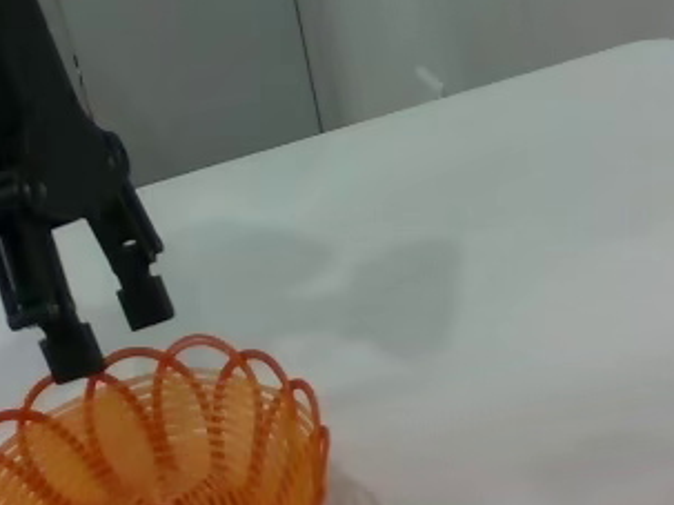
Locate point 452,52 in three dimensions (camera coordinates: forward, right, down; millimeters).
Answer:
(1457, 126, -217)

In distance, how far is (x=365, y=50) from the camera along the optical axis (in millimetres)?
1710

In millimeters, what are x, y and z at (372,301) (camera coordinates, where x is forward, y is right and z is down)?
(617, 16, 22)

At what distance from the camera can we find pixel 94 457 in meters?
0.472

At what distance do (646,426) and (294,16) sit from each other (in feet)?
4.804

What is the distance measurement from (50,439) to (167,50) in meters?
1.457

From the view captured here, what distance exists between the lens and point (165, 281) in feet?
2.172

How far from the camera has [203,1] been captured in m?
1.861

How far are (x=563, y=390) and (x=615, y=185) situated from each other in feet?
0.580

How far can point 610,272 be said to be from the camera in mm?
611

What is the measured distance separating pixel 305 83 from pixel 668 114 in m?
1.246

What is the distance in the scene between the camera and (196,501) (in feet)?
1.506

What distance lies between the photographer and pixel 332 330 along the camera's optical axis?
0.600 metres

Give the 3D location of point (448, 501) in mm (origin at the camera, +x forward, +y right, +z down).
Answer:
(487, 39, 88)

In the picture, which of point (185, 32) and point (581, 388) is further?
point (185, 32)

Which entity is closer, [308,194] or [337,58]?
[308,194]

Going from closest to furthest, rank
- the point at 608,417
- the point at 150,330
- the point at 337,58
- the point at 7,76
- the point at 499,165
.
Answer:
1. the point at 7,76
2. the point at 608,417
3. the point at 150,330
4. the point at 499,165
5. the point at 337,58

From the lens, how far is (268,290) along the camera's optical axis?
63.9 centimetres

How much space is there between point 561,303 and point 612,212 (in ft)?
0.284

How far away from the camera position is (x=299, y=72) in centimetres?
195.1

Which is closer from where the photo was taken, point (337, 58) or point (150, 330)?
point (150, 330)

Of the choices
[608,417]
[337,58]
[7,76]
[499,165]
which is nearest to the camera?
[7,76]

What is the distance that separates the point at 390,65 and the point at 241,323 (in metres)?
1.076
